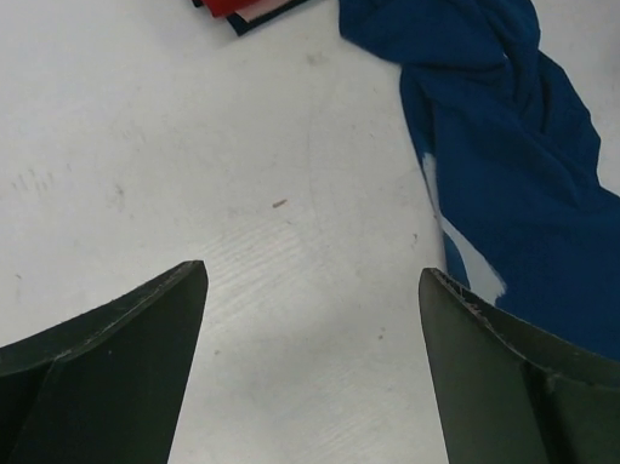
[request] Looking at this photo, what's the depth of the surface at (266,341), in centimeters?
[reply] Looks like 36.7 centimeters.
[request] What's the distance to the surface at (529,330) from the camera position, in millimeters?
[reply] 92 millimeters, roughly.
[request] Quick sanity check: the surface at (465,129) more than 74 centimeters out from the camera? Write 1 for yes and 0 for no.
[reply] 0
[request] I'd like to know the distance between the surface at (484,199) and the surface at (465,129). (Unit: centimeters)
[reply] They're about 5.9 centimeters apart.
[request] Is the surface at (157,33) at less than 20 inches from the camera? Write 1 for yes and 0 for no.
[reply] 1
